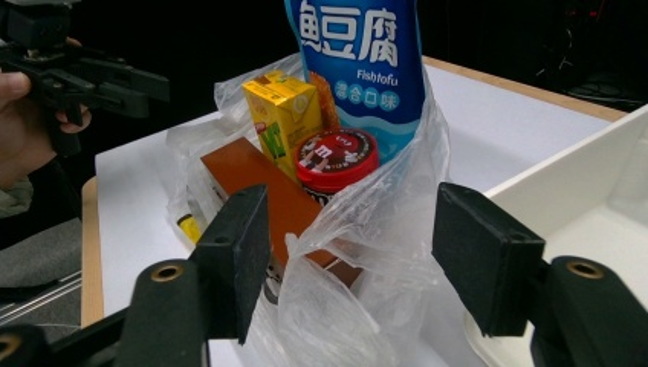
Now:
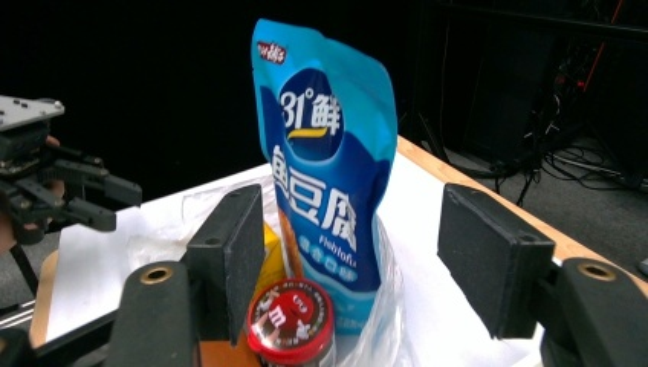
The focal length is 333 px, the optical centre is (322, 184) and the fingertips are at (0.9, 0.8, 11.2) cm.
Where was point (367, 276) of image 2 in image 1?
[410, 96]
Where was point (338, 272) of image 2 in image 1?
[379, 104]
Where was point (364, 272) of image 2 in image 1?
[407, 92]
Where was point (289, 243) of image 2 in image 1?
[324, 102]
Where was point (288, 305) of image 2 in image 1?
[331, 143]
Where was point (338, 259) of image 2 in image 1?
[378, 85]
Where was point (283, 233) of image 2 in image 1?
[317, 91]
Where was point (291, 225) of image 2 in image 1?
[324, 79]
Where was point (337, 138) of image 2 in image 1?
out of view
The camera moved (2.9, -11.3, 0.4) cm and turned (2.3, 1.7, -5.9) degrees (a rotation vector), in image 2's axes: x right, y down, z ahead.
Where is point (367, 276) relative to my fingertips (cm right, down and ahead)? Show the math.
In image 1: (410, 96)
Lens distortion: small
Corrected for the turn = (410, 96) rotated by (-2.3, -1.7, 5.9) degrees = (407, 120)
Parallax in y = 120 - 276 = -156 px
Pixels from centre = 120 - 184 = -64 px
Depth = (focal length * move down - pixels from centre * move ahead) / parallax = (333 * (-11.3) - (-64) * 0.4) / (-156) = (-3762.9 - (-25.6)) / (-156) = -3737.3 / (-156) = 24.0 cm
Right of the camera = (x - centre x) * depth / focal length = (367 - 322) * 24.0 / 333 = 3.2 cm
Down from the camera = (y - centre y) * depth / focal length = (276 - 184) * 24.0 / 333 = 6.6 cm
Offset = (right, down, depth) - fingertips = (3.2, 6.6, 24.0) - (0.9, 0.8, 11.2) = (2.3, 5.8, 12.8) cm
Between the fingers? no
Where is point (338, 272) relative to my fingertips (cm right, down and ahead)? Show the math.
In image 1: (379, 104)
Lens distortion: small
Corrected for the turn = (379, 104) rotated by (-2.3, -1.7, 5.9) degrees = (376, 124)
Parallax in y = 124 - 272 = -148 px
Pixels from centre = 124 - 184 = -60 px
Depth = (focal length * move down - pixels from centre * move ahead) / parallax = (333 * (-11.3) - (-60) * 0.4) / (-148) = (-3762.9 - (-24)) / (-148) = -3738.9 / (-148) = 25.3 cm
Right of the camera = (x - centre x) * depth / focal length = (338 - 322) * 25.3 / 333 = 1.2 cm
Down from the camera = (y - centre y) * depth / focal length = (272 - 184) * 25.3 / 333 = 6.7 cm
Offset = (right, down, depth) - fingertips = (1.2, 6.7, 25.3) - (0.9, 0.8, 11.2) = (0.3, 5.9, 14.1) cm
Between the fingers? no
